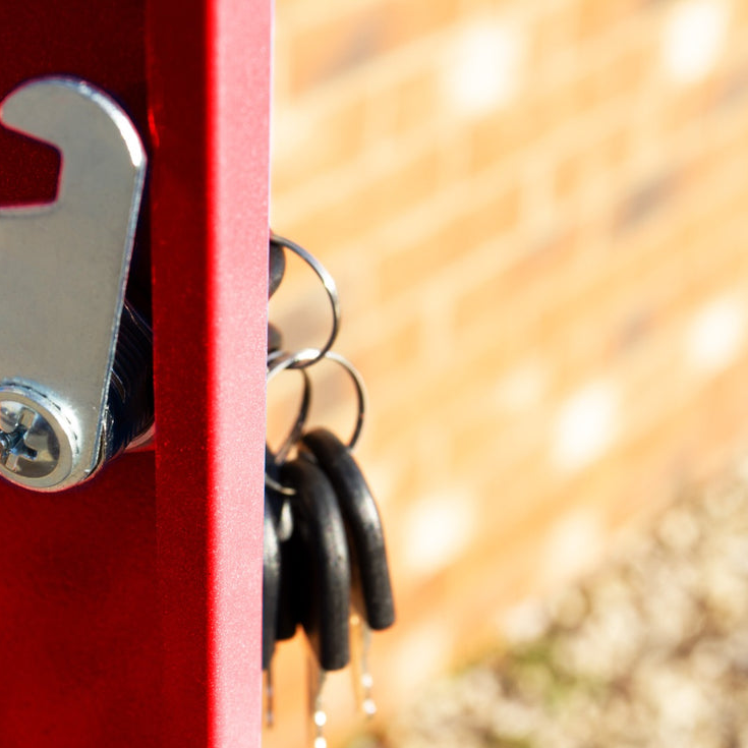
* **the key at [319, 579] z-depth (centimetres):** 26.8
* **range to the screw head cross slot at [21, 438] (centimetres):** 22.5
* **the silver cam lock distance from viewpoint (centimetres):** 21.7
